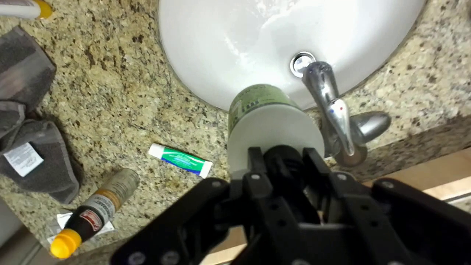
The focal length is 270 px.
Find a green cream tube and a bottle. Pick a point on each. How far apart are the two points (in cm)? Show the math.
Green cream tube: at (180, 159), depth: about 50.1 cm
Bottle: at (94, 212), depth: about 43.1 cm
Difference in the image plane: about 14.7 cm
Depth difference = 50.1 - 43.1 = 7.0 cm
Straight-line distance = sqrt(difference in the image plane^2 + depth difference^2) = sqrt(14.7^2 + 7.0^2) = 16.3 cm
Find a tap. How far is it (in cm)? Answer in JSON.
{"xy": [347, 131], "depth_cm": 33.6}
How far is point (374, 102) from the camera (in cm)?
43.5
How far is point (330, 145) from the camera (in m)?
0.407
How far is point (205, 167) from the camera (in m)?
0.509
